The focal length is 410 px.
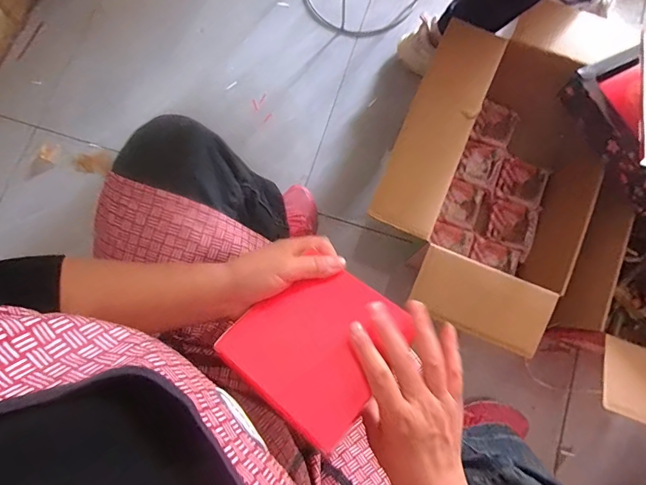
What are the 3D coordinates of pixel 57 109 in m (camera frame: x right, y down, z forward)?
(-0.596, -0.298, 0.924)

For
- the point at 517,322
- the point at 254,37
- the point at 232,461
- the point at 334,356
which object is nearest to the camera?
the point at 232,461

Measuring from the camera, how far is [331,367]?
1.126ft

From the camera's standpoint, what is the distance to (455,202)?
812 millimetres

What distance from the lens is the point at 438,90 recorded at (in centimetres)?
64.9

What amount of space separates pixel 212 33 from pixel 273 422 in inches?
33.75

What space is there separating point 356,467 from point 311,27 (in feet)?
2.929

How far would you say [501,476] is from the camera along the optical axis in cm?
40.5

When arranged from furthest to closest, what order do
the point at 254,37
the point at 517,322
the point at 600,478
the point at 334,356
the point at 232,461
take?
the point at 254,37 → the point at 600,478 → the point at 517,322 → the point at 334,356 → the point at 232,461

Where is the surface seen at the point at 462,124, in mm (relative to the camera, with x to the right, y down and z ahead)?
(218, -185, 645)

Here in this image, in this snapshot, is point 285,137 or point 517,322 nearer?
point 517,322

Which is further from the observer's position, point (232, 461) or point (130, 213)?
point (130, 213)

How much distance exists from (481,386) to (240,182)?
65.5 cm

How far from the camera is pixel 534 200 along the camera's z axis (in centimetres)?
80.6

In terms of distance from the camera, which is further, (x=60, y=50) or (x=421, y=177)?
(x=60, y=50)

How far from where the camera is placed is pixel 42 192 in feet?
2.938

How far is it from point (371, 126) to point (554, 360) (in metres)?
0.592

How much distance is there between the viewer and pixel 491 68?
25.09 inches

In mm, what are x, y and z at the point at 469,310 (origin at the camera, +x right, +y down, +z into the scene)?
(225, 105, 637)

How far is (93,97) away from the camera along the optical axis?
94.3 centimetres

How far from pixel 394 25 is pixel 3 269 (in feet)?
2.950

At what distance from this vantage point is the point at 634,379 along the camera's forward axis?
578mm

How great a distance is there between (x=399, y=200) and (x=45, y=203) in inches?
30.80
